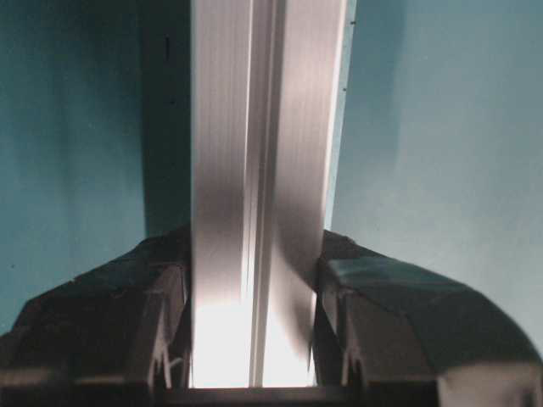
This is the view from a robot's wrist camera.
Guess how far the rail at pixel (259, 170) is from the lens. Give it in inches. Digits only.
4.5
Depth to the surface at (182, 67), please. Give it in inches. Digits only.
6.8
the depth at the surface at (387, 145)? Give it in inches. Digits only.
7.0
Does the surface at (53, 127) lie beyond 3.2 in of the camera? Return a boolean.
true
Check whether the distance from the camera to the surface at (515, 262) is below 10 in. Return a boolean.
true
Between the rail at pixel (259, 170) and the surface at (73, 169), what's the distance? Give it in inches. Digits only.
3.5
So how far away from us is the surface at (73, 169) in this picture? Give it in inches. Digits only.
7.1
